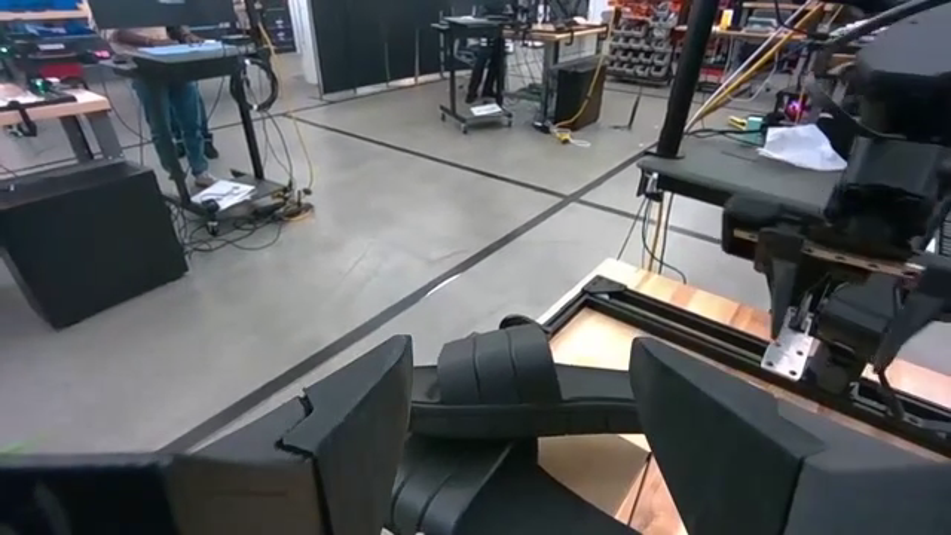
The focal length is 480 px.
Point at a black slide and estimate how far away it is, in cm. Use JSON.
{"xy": [497, 394], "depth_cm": 35.5}
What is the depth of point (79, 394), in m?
1.78
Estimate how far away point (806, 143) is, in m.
1.03
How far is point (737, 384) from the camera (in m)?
0.08
